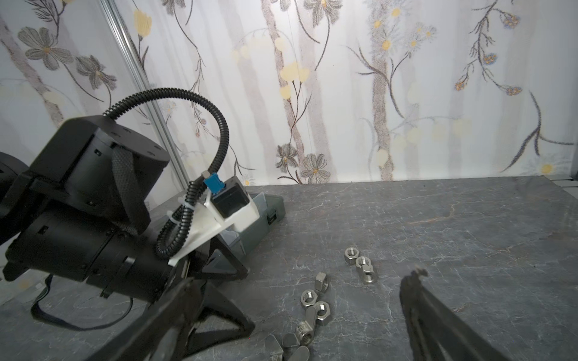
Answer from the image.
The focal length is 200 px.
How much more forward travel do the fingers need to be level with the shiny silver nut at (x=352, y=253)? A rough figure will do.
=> Roughly 0.20 meters.
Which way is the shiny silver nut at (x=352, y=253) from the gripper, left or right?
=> Easy: right.
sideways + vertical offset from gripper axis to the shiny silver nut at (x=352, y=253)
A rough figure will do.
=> It's 0.10 meters right and 0.19 meters down.
